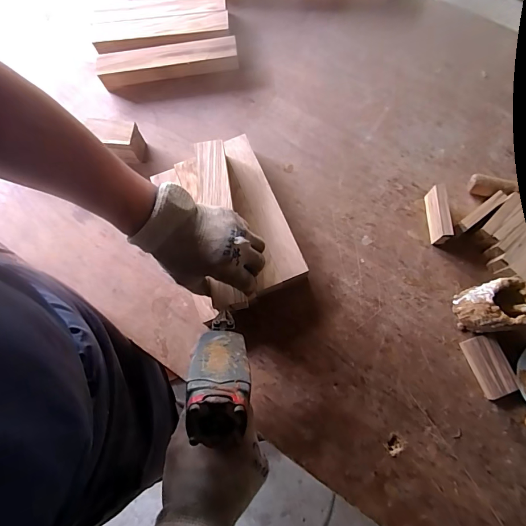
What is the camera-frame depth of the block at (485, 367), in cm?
51.1
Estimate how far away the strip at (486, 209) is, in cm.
53.6
